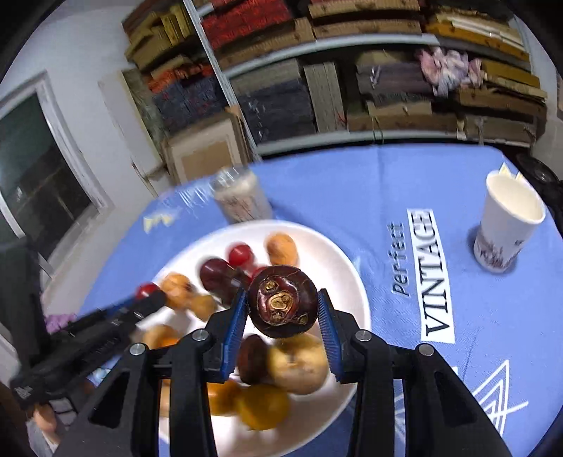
[request] Which side of the small red tomato seen at (143,291) would I tap, right or left as seen in the image, to move it closer to the dark chestnut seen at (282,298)?
[reply] left
[request] Which way should I push the dark chestnut to get it farther from the small red tomato seen at (143,291): right or left, from the camera's view?
[reply] right
[request] Cutting a taut straight cable from the camera to each object, which object, the small red tomato seen at (143,291) or the dark chestnut, gets the shorter cable?
[reply] the dark chestnut
[request] Would the camera flash's light be weaker by the time it reached the small red tomato seen at (143,291) than at the dark chestnut?
[reply] yes
